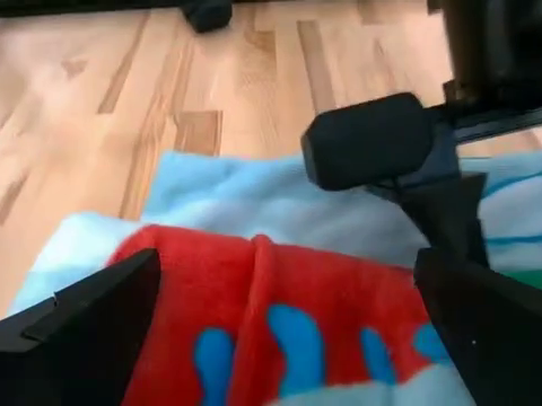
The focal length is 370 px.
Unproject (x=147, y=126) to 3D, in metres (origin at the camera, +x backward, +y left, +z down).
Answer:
(-0.280, 0.095, -0.059)

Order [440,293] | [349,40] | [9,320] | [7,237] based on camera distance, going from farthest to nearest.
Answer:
[349,40] > [7,237] > [440,293] > [9,320]

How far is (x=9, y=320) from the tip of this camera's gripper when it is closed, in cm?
7.2

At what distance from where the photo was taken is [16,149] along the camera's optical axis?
266mm

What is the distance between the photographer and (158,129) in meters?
0.280

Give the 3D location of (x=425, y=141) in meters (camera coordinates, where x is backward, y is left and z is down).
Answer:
(-0.118, -0.049, -0.020)

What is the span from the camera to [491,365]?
7.9 cm

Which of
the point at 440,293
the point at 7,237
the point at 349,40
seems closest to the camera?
the point at 440,293

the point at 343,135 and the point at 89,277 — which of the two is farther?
the point at 343,135

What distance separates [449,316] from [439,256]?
0.052 ft

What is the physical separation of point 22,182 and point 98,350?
0.227 metres

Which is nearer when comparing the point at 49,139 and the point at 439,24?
the point at 49,139

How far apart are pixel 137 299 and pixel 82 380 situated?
0.077 ft

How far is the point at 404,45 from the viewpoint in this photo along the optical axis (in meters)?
0.351

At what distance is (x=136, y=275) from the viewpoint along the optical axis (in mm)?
86

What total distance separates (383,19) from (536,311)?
14.91 inches

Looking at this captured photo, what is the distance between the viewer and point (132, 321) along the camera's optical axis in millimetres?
86

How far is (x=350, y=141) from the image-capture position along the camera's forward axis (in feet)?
0.389

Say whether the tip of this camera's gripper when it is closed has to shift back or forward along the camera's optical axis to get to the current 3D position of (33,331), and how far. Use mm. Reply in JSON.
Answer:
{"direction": "back", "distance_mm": 52}

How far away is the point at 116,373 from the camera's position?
3.10 inches

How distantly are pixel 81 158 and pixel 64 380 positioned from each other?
232 millimetres

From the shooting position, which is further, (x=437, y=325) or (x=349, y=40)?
(x=349, y=40)

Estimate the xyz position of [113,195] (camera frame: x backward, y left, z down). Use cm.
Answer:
(-24.1, 10.4, -0.5)

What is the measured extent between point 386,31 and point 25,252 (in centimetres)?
36.4

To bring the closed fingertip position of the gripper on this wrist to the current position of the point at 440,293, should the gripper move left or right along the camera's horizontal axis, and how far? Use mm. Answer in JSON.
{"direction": "right", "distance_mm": 36}

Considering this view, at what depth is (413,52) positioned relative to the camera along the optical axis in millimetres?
345

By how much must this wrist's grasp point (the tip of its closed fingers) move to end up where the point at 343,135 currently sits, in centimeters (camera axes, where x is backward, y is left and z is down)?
(-0.9, -1.5, -4.1)
